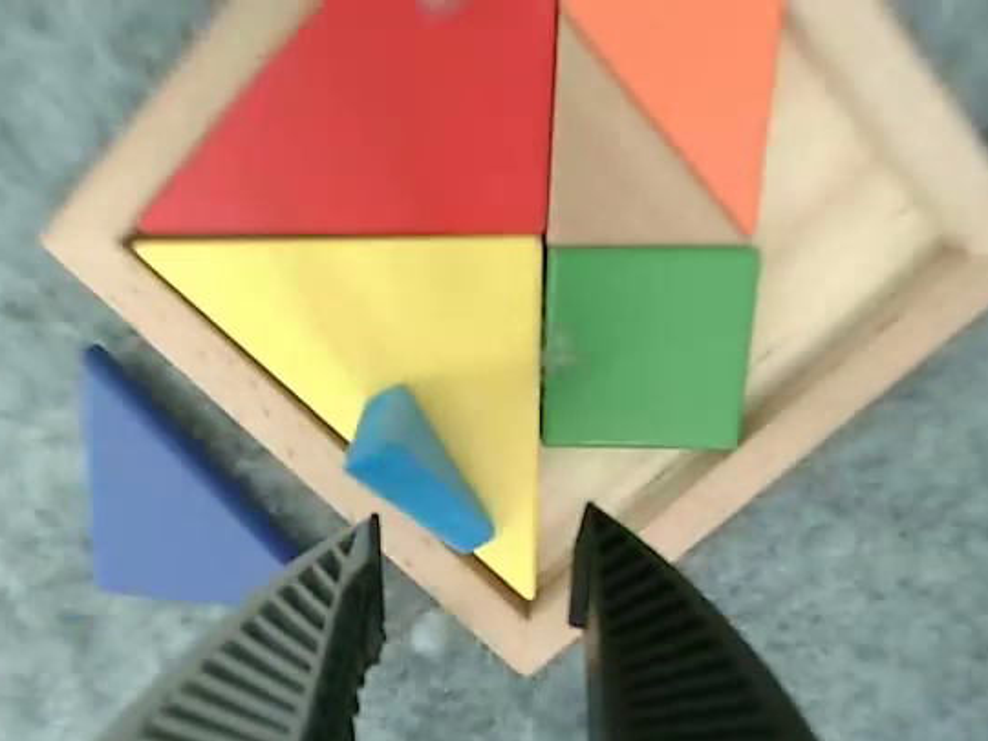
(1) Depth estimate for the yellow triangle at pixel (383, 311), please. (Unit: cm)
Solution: 14.3
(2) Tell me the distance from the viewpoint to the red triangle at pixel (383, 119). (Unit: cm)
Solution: 13.3
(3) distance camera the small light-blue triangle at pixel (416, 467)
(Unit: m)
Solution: 0.136
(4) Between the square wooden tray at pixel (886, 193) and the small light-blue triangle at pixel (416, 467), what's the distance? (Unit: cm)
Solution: 9.2
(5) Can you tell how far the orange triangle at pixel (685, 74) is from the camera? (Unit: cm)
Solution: 12.9
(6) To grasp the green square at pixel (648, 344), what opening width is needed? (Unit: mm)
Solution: 36
